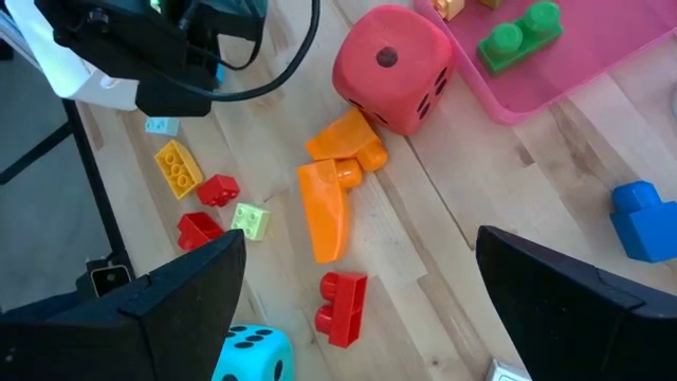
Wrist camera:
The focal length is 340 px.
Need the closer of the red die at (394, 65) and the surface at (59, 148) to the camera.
red die at (394, 65)
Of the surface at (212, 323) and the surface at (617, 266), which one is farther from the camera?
surface at (617, 266)
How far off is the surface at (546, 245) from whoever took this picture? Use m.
0.297
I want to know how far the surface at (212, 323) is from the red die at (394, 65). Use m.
0.240
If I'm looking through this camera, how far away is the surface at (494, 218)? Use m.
0.311
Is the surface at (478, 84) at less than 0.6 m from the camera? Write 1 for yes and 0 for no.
1
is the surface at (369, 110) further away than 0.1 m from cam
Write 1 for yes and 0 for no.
1
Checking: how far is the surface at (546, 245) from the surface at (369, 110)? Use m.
0.193
